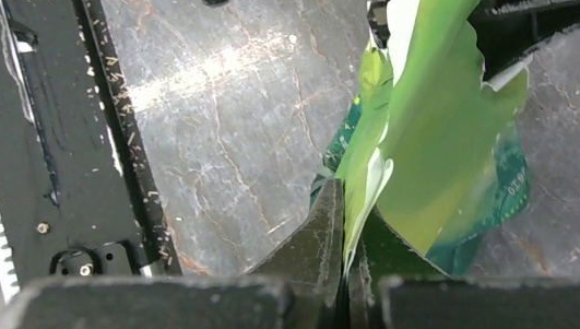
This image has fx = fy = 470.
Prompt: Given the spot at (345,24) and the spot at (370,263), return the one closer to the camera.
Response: the spot at (370,263)

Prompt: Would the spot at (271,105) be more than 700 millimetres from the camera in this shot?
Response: no

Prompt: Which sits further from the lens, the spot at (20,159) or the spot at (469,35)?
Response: It's the spot at (20,159).

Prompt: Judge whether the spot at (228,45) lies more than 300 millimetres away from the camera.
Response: yes

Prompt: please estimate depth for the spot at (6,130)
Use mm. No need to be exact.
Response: Looks like 439 millimetres.

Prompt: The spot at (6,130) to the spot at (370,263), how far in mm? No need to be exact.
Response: The distance is about 442 millimetres.

